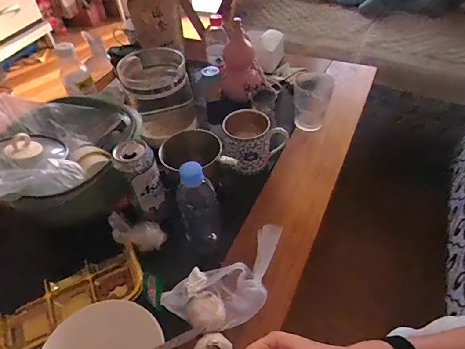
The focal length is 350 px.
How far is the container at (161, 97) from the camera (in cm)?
79.8
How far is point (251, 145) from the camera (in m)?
0.664
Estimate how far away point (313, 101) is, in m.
0.777
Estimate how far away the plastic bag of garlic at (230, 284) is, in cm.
53.4
